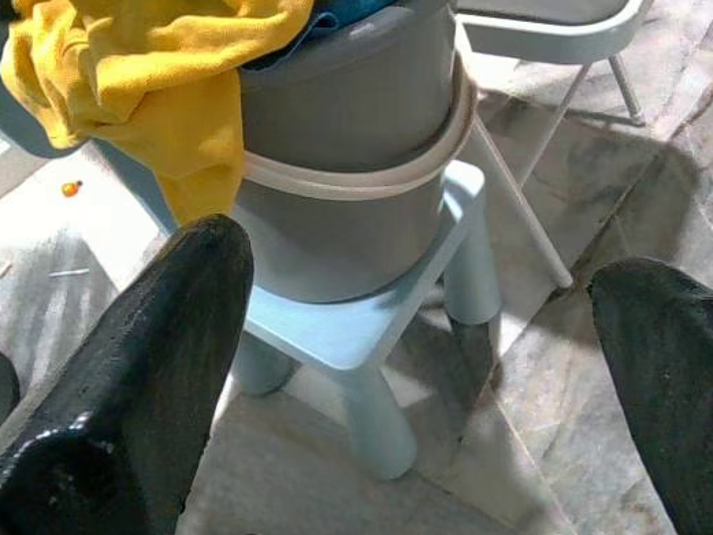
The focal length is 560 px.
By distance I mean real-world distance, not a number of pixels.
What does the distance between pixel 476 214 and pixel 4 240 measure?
3.115 ft

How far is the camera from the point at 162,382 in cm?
6.7

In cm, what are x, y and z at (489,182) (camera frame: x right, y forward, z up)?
(17.5, 72.0, 11.2)

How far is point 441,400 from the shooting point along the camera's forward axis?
776 millimetres

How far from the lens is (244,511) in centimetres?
73.6

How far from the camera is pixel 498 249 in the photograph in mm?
897

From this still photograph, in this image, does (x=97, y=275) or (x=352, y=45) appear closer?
(x=352, y=45)

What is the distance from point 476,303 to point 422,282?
0.227 m

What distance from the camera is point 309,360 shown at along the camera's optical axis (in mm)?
548

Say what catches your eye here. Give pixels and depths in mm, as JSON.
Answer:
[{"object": "basket", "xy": [348, 108], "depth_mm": 346}]

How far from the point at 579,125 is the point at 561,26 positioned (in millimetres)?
494

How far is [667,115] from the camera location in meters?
1.004

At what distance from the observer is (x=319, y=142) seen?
1.158 feet

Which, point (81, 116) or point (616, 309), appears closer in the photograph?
point (616, 309)

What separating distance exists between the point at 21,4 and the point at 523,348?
2.292 feet

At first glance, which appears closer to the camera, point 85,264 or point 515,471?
point 515,471

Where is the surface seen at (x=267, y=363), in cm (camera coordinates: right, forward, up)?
(-12.6, 78.0, -13.5)

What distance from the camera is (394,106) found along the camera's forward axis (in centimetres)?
37.1
